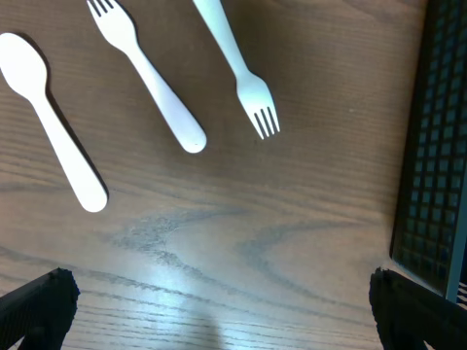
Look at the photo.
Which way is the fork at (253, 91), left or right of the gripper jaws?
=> It's right for the fork at (253, 91).
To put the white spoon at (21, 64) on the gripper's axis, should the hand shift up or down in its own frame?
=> It's up in the gripper's frame.
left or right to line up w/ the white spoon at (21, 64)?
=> Easy: left.
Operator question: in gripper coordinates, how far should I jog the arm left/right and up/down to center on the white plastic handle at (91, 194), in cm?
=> Move 10.8 cm left and 5.9 cm down.
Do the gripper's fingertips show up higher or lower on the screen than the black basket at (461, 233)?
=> The gripper's fingertips are lower in the picture.
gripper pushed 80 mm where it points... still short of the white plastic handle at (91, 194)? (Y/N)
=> Y
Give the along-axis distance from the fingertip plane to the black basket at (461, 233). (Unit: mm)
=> Still 92 mm.
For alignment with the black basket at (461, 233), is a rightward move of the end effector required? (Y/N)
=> Y
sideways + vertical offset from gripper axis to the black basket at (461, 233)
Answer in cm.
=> Go 15.4 cm right and 4.8 cm down.
